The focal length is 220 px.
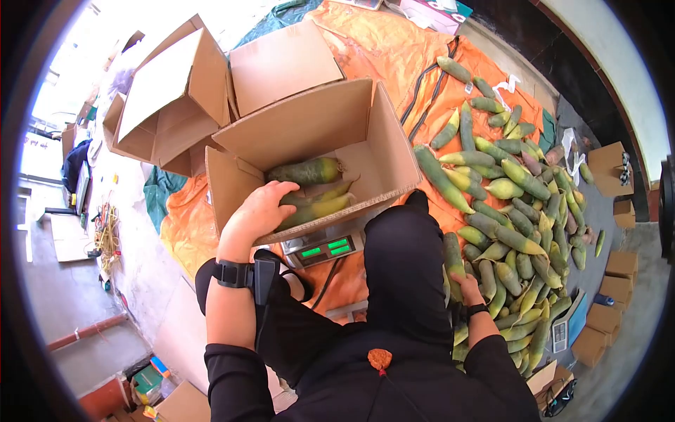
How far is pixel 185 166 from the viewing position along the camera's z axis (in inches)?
27.43

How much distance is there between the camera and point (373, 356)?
0.848ft

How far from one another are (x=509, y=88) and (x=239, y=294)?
51.61 inches

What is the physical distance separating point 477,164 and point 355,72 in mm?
606

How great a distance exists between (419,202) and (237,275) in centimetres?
60.4

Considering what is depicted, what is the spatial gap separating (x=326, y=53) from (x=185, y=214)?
0.829 metres

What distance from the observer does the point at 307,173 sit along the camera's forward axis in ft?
1.761

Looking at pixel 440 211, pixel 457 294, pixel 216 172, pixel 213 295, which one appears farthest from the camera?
pixel 440 211

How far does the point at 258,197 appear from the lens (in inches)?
11.89

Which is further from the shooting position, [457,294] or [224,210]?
[457,294]

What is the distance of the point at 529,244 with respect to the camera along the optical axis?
1.711 feet

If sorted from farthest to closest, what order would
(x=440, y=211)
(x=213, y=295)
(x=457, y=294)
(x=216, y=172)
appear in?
(x=440, y=211)
(x=457, y=294)
(x=216, y=172)
(x=213, y=295)

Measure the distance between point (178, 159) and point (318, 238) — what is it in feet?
2.155

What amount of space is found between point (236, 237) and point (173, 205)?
0.723 m

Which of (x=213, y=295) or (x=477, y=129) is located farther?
(x=477, y=129)

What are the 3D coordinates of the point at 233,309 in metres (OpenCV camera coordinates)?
(-0.160, 0.137, 0.250)

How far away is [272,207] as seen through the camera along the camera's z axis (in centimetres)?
30.7

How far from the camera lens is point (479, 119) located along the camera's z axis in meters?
0.731

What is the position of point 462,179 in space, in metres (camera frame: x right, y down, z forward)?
(0.374, -0.103, 0.632)

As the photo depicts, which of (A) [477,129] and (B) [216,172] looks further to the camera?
(A) [477,129]

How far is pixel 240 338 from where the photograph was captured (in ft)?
0.816

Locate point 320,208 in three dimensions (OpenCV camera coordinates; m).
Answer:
(-0.064, -0.006, 0.501)

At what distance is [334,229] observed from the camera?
0.606 m
